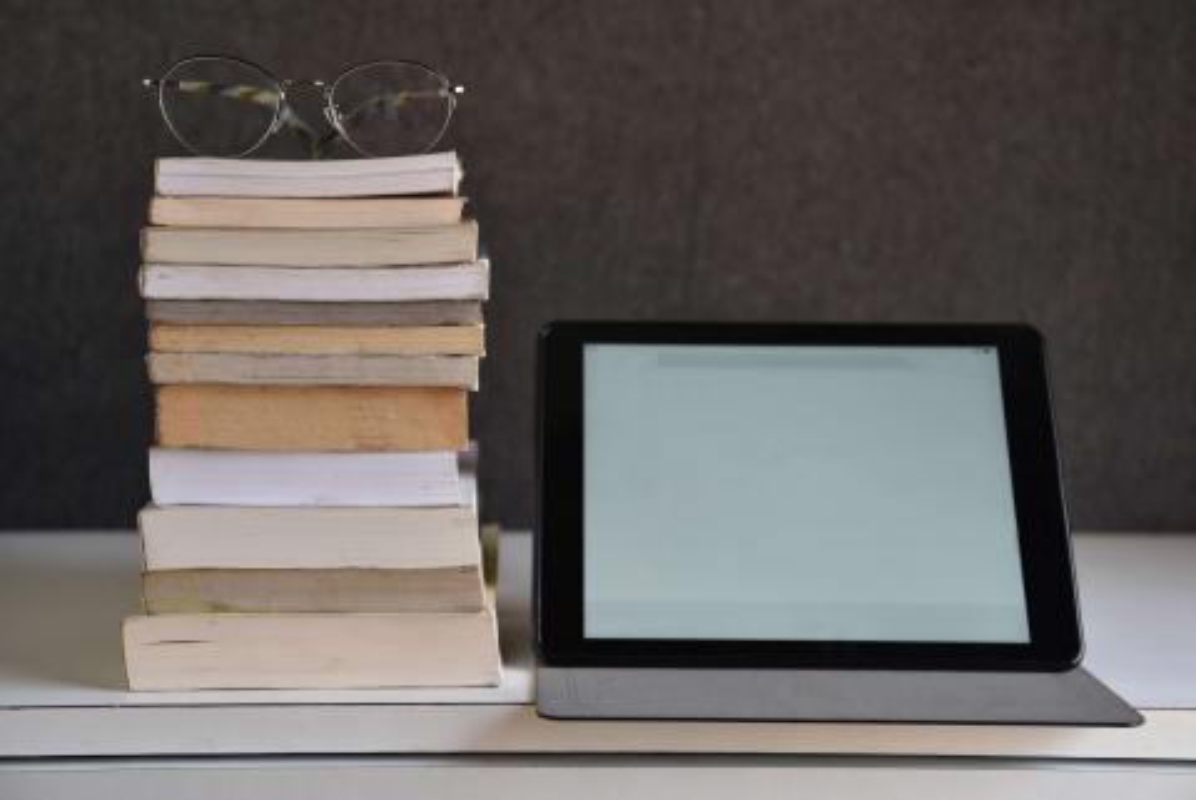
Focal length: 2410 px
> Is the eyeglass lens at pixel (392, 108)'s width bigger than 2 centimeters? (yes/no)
Yes
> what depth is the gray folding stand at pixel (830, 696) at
Approx. 99 centimeters
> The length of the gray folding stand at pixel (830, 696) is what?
Approx. 25 centimeters
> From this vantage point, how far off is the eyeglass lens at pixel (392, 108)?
Approx. 107 centimeters
